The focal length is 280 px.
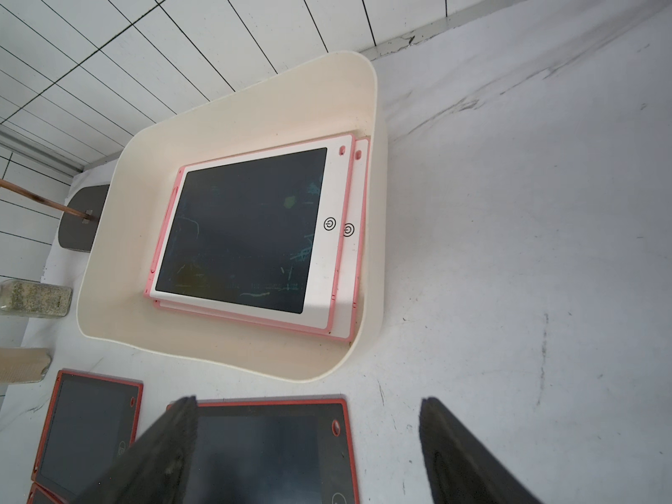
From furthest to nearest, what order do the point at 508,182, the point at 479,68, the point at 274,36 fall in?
the point at 274,36 → the point at 479,68 → the point at 508,182

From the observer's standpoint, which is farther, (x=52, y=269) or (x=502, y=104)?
(x=52, y=269)

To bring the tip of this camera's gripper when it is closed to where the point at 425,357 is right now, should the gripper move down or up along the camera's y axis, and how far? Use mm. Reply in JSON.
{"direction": "down", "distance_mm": 26}

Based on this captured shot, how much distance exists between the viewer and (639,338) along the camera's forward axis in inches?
7.39

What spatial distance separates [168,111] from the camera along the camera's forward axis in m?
0.457

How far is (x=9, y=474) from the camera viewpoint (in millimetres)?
404

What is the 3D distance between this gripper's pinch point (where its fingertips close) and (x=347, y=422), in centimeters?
16.0

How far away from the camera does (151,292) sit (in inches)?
13.99

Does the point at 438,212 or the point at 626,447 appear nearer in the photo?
the point at 626,447

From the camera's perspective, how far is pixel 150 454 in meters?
0.062

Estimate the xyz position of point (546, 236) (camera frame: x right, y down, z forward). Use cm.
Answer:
(14.9, -1.0, 21.8)

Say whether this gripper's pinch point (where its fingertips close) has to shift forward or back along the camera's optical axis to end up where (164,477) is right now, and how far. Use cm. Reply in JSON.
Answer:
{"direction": "back", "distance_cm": 2.8}

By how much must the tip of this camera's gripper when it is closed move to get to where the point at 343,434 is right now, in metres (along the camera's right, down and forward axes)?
(0.014, 0.087, 0.136)

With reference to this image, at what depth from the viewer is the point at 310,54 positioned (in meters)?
0.362

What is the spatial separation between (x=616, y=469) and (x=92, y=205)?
0.708 metres

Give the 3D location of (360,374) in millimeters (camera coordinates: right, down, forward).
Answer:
(19, 96, 241)

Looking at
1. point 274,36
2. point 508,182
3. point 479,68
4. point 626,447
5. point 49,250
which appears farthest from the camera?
point 49,250

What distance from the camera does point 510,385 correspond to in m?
0.203

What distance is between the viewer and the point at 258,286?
0.288 meters

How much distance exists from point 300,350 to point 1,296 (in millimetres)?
491

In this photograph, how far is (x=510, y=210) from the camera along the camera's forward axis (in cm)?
23.2

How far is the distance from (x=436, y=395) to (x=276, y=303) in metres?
0.153

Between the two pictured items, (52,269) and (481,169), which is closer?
(481,169)

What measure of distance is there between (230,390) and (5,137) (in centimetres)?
69.5

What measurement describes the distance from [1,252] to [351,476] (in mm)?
757

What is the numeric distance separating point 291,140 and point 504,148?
0.714 ft

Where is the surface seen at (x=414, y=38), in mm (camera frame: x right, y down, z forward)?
(86, -223, 328)
